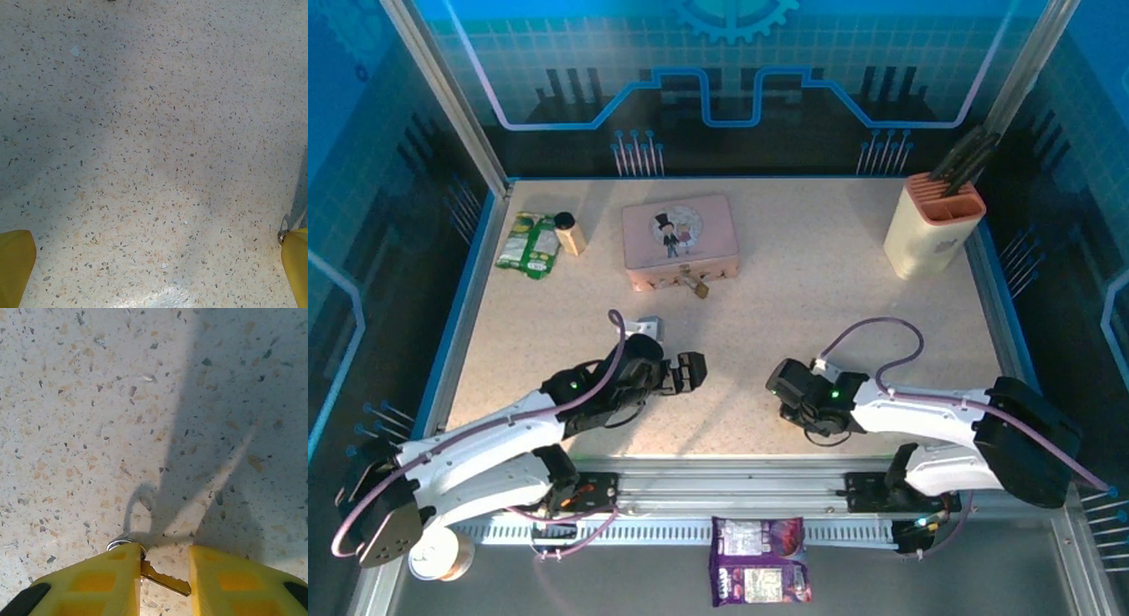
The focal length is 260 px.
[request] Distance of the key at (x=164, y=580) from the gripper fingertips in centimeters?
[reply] 1.1 cm
